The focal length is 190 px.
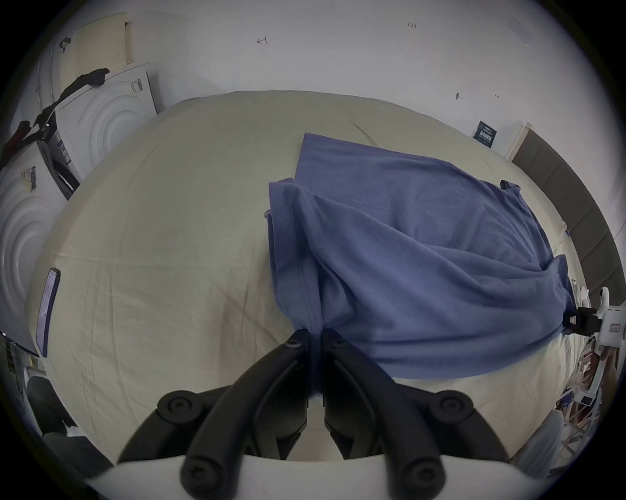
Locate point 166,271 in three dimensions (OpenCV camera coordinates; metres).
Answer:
(-0.138, 0.020, 0.138)

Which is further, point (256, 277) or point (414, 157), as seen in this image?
point (414, 157)

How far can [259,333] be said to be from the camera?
4.82 inches

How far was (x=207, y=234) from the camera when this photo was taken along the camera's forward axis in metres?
0.162

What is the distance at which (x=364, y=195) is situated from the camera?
0.202m

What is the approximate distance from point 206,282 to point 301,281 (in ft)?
0.274

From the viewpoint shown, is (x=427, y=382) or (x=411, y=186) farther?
(x=411, y=186)

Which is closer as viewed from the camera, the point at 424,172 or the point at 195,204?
the point at 195,204

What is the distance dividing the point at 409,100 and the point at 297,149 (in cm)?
86.4

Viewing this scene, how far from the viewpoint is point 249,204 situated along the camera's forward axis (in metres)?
0.184

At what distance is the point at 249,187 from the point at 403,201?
18.2 cm

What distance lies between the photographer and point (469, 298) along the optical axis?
0.138 m

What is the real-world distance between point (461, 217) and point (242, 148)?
0.339m

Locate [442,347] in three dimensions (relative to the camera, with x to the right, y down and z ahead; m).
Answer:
(0.106, 0.080, 0.116)

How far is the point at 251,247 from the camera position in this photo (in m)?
0.159

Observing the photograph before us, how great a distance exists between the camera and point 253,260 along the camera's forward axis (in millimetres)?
152

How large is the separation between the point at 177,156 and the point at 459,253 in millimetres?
443

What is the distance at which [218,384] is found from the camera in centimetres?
9.9

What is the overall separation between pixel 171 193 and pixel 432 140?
58.4 centimetres

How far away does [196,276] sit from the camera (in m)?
0.140

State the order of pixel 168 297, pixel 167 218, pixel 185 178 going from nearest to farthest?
pixel 168 297
pixel 167 218
pixel 185 178

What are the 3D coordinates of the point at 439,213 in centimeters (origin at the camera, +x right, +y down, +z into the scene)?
(16.1, -4.8, 20.0)

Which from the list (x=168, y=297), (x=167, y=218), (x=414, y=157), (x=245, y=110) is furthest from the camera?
(x=245, y=110)
